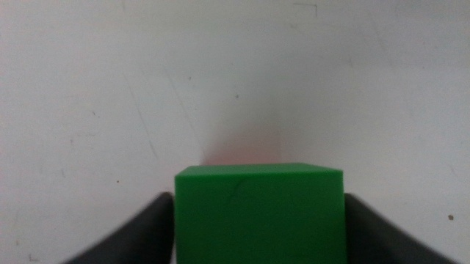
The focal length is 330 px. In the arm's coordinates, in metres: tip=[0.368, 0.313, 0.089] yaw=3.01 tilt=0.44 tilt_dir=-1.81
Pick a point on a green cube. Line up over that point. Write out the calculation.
Green cube: pixel (258, 213)
Where the gripper would land: (253, 219)
Gap right in the image: about 0.000 m
Gap up in the image: about 0.005 m
Image right, in the arm's axes = (cos(yaw), sin(yaw)) = (cos(3.01), sin(3.01)) = (-0.991, 0.131)
Image up, in the arm's axes = (-sin(yaw), cos(yaw)) = (-0.131, -0.991)
Move = gap right * image right + gap up * image up = 0.000 * (-0.991, 0.131) + 0.005 * (-0.131, -0.991) = (-0.001, -0.005) m
New position = tip + move = (0.368, 0.313) + (-0.001, -0.005) = (0.367, 0.308) m
Length of the move = sqrt((-0.001)^2 + (-0.005)^2) = 0.005 m
Already lined up (within 0.02 m)? 0.005 < 0.02, so yes
